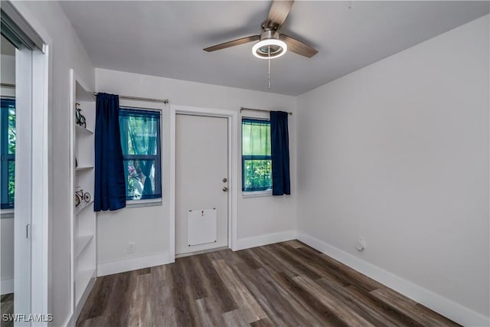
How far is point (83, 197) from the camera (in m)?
2.25
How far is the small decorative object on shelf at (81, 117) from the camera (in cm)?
223.4
